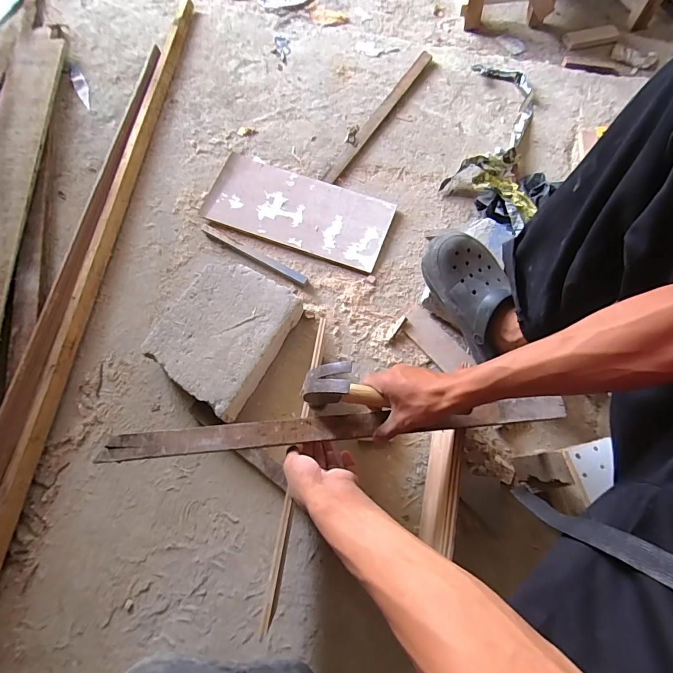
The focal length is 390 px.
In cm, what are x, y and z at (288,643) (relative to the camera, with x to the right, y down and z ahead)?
(-7.1, 45.8, 60.7)

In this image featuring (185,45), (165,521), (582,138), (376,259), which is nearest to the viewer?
(165,521)

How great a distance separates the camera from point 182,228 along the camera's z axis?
34.15 inches

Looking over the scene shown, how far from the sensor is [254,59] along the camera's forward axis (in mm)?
1040

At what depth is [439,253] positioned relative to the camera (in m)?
0.629

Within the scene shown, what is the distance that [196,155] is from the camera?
0.933 meters

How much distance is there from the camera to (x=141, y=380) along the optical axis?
0.758 meters

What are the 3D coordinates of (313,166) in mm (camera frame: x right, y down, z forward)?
(-53, -398, 906)

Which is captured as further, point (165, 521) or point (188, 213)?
point (188, 213)

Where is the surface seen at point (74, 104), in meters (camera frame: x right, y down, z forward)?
(-0.675, -0.600, 1.010)

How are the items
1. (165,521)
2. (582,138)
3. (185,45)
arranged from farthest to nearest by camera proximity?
(185,45)
(582,138)
(165,521)

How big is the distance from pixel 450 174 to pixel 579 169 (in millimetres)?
476

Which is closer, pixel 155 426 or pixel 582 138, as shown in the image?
pixel 155 426

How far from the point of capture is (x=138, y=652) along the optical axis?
615 mm

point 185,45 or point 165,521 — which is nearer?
point 165,521

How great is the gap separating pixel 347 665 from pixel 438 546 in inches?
10.84

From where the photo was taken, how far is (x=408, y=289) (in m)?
0.793

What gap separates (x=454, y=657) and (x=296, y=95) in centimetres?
111.3

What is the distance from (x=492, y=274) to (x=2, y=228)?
0.967 metres

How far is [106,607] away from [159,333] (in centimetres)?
43.5

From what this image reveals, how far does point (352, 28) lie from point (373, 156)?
1.654 feet

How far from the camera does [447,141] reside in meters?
0.920

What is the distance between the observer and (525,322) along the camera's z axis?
0.553 meters
